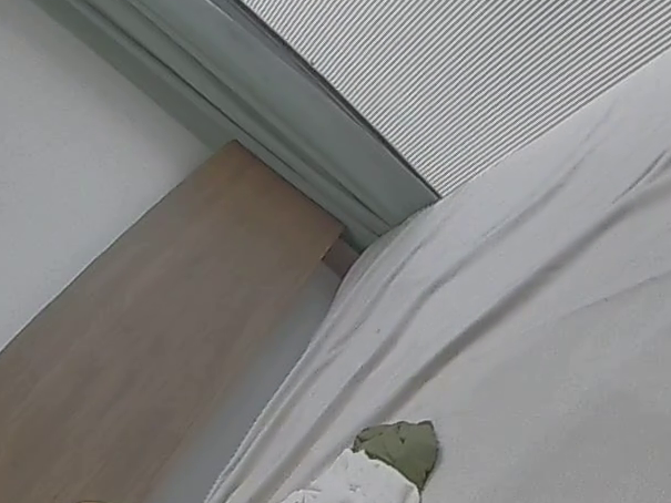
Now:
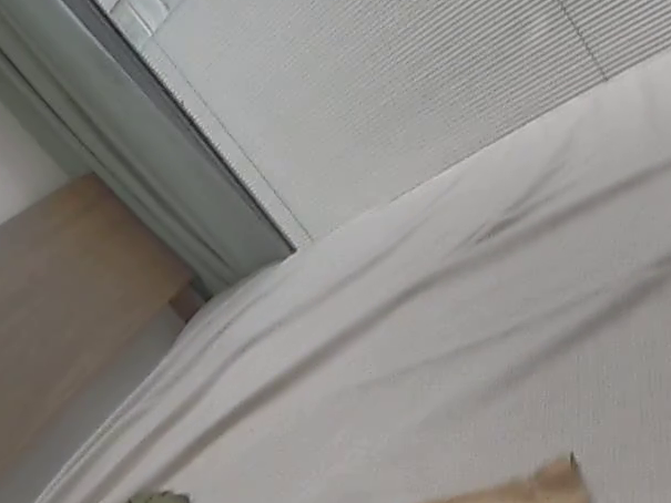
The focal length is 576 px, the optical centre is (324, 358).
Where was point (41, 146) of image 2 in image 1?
[180, 122]
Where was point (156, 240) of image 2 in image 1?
[305, 198]
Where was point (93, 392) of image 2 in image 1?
[267, 348]
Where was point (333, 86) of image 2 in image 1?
[467, 30]
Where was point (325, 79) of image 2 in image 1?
[458, 23]
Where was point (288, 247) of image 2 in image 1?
[434, 193]
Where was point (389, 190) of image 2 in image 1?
[532, 124]
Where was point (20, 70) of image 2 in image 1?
[152, 52]
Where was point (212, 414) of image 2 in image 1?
[423, 351]
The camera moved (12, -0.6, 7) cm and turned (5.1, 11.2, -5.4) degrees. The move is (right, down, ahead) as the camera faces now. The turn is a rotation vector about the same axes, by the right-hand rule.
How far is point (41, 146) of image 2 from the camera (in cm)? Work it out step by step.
In image 1: (180, 122)
Lens distortion: too large to triangulate
Depth by eye ≈ 138.3 cm
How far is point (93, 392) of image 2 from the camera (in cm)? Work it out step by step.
In image 1: (267, 348)
Lens distortion: too large to triangulate
Depth by eye ≈ 124.5 cm
